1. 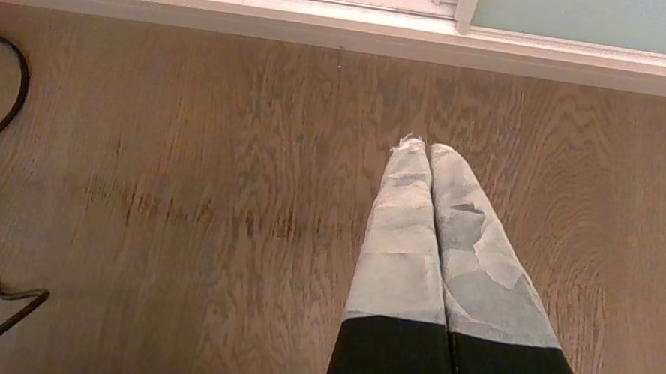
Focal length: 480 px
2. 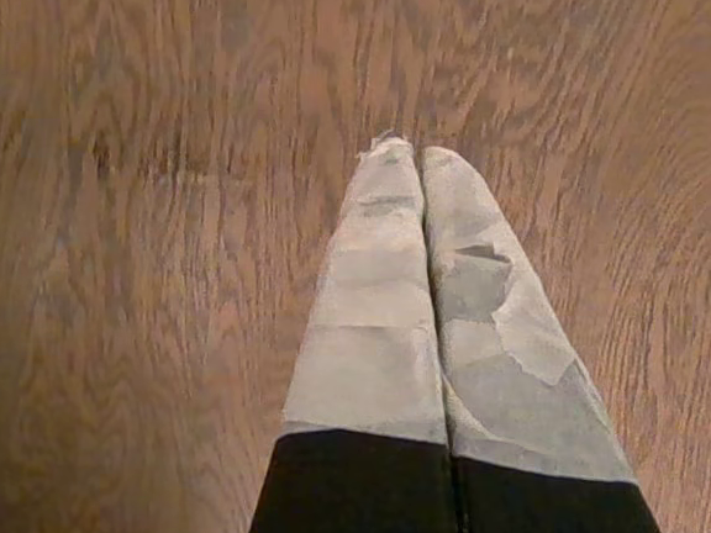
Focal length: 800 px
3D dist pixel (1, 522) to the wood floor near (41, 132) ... 29 centimeters
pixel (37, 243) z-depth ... 57 centimeters
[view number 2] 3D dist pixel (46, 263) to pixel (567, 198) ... 38 centimeters
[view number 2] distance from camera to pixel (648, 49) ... 57 centimeters
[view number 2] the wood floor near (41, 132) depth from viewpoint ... 56 centimeters
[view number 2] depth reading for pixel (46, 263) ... 57 centimeters
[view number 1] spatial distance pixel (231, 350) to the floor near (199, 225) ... 17 centimeters
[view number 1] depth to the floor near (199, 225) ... 67 centimeters
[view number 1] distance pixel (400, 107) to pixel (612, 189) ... 32 centimeters
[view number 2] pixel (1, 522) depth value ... 59 centimeters
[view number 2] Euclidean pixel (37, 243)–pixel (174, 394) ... 15 centimeters
